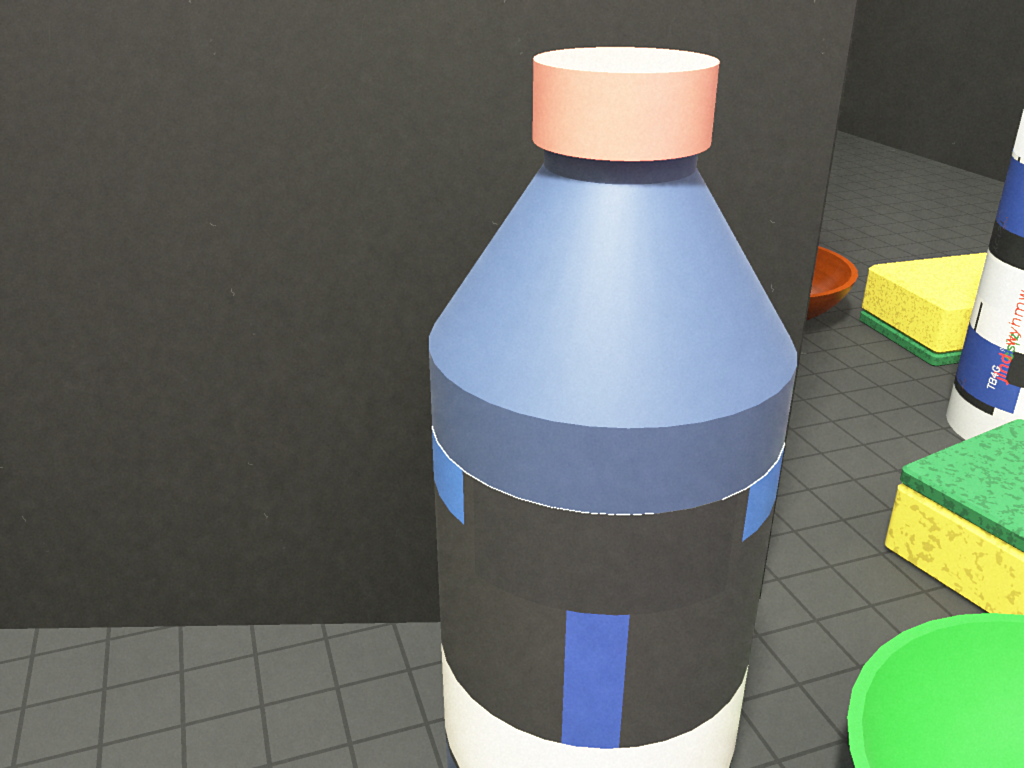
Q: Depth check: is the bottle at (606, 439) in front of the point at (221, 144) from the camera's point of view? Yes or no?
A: Yes.
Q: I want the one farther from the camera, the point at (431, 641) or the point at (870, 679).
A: point at (431, 641)
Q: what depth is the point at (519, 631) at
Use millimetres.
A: 164
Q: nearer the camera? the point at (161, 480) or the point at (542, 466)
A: point at (542, 466)
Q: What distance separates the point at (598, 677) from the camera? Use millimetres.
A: 164
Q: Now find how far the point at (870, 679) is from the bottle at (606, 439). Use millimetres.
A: 116
